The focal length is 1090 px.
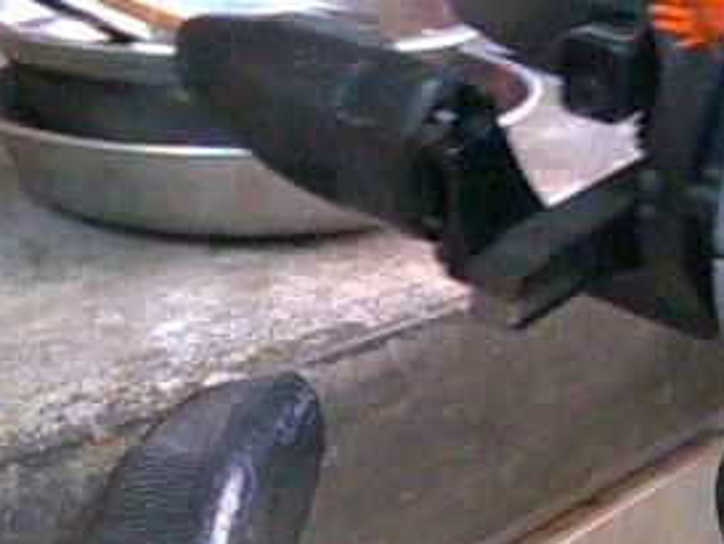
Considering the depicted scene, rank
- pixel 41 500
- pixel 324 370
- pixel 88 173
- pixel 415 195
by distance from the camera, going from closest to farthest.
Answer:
pixel 415 195, pixel 41 500, pixel 324 370, pixel 88 173

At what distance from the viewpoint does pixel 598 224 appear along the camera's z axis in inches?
5.89

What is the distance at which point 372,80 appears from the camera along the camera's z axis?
158 mm

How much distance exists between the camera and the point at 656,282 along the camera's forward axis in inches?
5.95

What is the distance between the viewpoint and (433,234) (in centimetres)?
16.2

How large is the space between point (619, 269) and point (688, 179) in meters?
0.020

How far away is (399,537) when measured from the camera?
277mm

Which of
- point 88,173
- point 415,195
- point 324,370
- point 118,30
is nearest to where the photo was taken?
point 415,195

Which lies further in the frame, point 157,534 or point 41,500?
point 41,500

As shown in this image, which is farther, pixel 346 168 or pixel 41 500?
pixel 41 500

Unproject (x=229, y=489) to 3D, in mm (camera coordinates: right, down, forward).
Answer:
(-9, 15, 75)

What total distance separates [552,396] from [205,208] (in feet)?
0.361

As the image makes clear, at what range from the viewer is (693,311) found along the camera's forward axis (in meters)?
0.150

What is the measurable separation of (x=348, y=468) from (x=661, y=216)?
128mm

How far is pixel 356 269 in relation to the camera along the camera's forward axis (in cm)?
28.0

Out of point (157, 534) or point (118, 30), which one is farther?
point (118, 30)

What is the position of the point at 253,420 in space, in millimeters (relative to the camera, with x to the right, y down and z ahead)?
(-9, 12, 88)

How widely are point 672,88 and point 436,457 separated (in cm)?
15.4

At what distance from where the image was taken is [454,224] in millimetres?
156

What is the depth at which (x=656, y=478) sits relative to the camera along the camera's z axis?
0.364 meters

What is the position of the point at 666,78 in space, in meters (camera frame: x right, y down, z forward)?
(0.041, -0.026, 0.142)

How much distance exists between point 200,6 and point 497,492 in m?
0.218

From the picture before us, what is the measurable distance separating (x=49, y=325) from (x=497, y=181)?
0.126 meters
